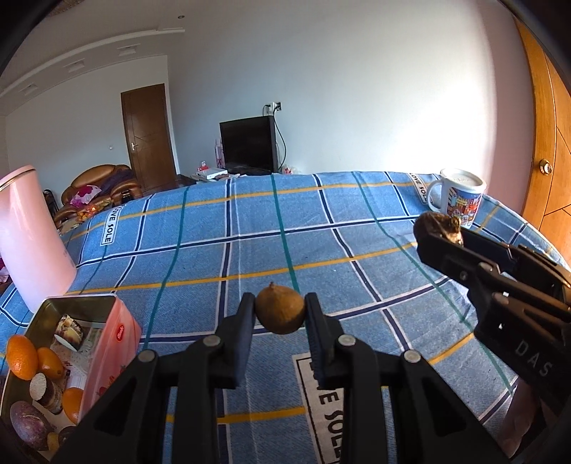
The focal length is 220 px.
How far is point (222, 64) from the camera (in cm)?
169.1
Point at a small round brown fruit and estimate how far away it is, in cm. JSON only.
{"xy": [280, 308], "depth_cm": 10.4}
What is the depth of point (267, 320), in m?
0.10
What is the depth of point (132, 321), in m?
0.17
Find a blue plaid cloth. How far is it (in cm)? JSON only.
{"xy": [181, 261], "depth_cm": 27.6}
